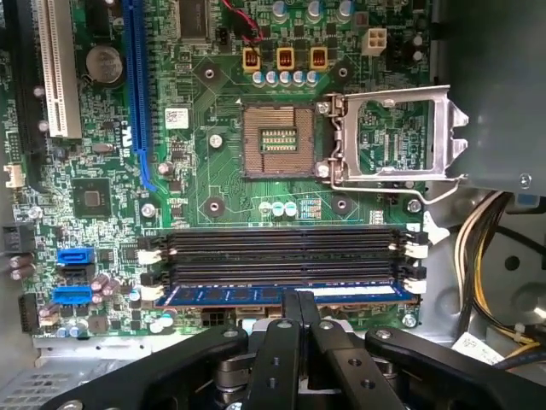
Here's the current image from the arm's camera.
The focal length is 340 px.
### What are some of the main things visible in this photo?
Motherboard, memory module, CPU socket, coin battery, cables, black gripper

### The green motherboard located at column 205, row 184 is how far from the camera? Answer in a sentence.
It's 19.8 centimetres away.

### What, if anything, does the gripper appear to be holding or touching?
Its fingertips are at the edge of the blue memory module, but it isn't clear whether they are gripping it.

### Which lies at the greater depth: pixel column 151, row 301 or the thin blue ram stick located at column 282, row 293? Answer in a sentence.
Pixel column 151, row 301 is deeper.

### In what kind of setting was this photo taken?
Inside an open metal computer case

